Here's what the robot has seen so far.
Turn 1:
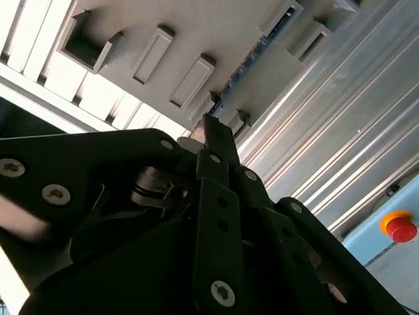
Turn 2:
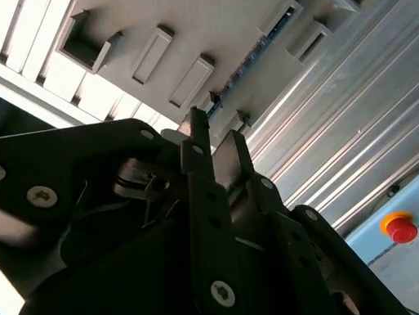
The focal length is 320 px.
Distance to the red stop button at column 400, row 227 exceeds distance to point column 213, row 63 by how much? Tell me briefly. My estimate is 6.0 cm.
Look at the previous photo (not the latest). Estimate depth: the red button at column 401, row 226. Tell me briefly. 37.4 cm or so.
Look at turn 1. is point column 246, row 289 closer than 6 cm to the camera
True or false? False.
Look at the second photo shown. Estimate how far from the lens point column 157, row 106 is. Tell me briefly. It's 33.5 cm away.
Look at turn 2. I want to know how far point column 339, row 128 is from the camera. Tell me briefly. Roughly 36.3 cm from the viewpoint.
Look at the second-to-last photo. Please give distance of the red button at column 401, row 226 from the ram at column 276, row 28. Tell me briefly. Somewhere around 26.3 cm.
